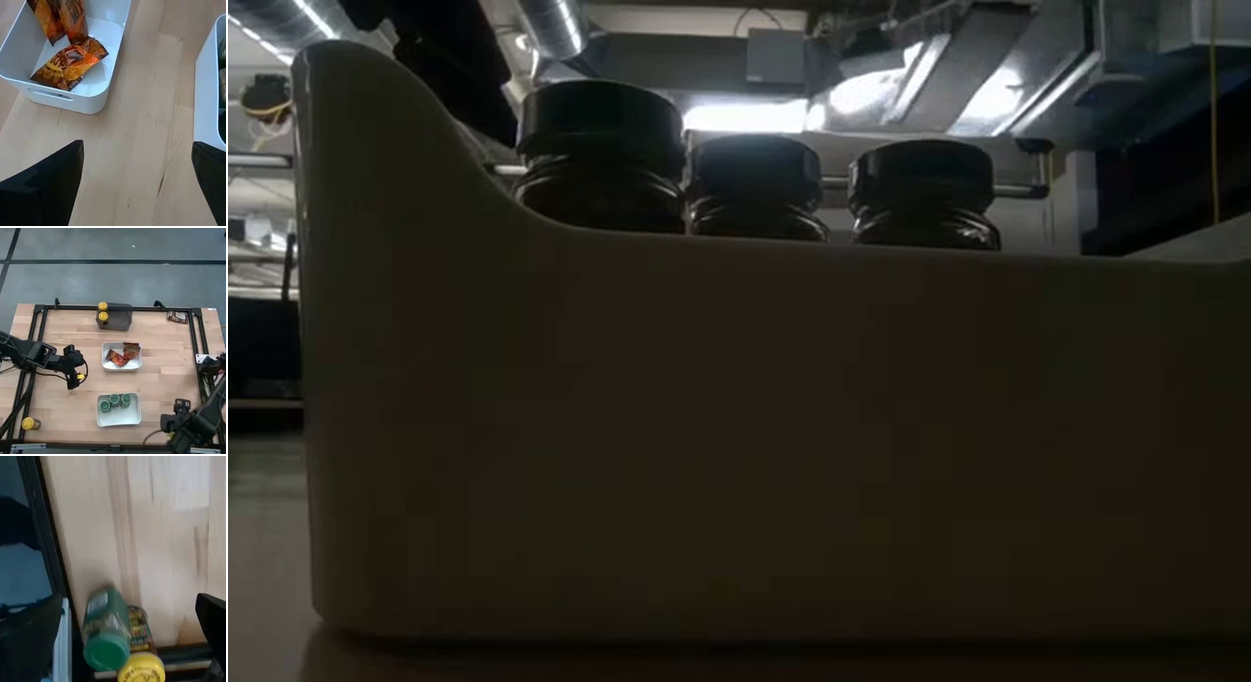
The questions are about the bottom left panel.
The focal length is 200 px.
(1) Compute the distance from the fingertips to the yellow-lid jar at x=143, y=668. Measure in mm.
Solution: Roughly 128 mm.
